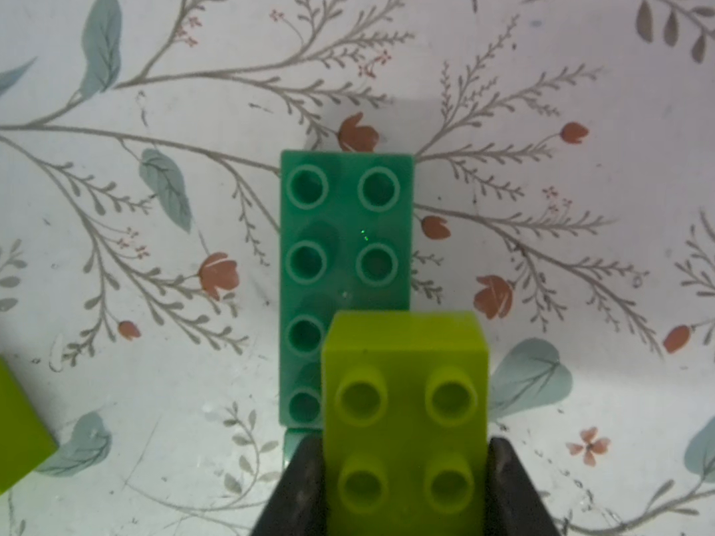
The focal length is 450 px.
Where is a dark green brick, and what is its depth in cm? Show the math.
Pixel: (346, 251)
Opposite edges: (280, 292), (410, 293)
Apparent span = √((410 - 280)² + (293 - 292)²) = 130 px
Actual span ≈ 3.0 cm
Depth = focal length × actual span / apparent span = 450 × 3.0 / 130 = 10.4 cm
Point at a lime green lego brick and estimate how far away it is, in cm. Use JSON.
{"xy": [404, 443], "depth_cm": 8.3}
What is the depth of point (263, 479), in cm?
13.2
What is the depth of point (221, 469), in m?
0.132
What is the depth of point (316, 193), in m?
0.102
